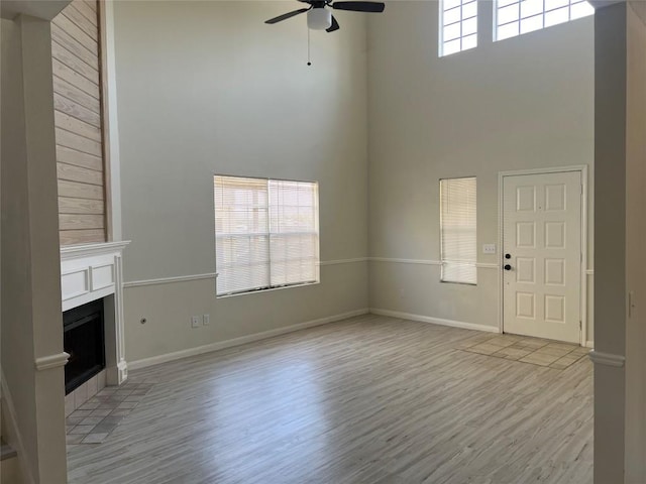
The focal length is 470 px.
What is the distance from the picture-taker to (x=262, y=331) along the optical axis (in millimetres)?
6141

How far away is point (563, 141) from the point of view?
18.5ft

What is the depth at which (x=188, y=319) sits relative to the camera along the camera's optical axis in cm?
535

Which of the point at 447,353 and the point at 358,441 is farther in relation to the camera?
the point at 447,353

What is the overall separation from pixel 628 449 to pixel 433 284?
475cm

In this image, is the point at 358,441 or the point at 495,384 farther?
the point at 495,384

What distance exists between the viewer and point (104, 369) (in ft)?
14.5

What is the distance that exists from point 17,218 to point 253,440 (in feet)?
6.93

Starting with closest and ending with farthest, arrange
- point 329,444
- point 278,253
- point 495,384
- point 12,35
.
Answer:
point 12,35 → point 329,444 → point 495,384 → point 278,253

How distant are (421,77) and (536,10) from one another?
66.3 inches

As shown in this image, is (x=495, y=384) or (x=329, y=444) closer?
(x=329, y=444)

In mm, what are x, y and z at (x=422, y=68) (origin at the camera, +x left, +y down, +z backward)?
(-1480, -2591, -6922)

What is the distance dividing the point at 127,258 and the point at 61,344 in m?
2.82

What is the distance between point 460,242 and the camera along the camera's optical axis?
6.66 metres

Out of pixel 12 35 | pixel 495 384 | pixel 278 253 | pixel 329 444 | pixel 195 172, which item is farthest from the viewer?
pixel 278 253

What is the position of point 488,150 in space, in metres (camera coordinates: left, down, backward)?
(-2.23, -1.24, -6.30)

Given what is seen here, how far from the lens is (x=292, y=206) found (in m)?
6.55

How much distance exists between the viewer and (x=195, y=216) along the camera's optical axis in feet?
17.6

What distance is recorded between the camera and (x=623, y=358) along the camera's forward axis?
6.92 feet

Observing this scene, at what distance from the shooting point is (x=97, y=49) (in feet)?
14.2

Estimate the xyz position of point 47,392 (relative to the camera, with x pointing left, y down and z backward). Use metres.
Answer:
(1.23, 0.68, -2.09)

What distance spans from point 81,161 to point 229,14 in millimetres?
2833

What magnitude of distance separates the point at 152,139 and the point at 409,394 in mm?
3656
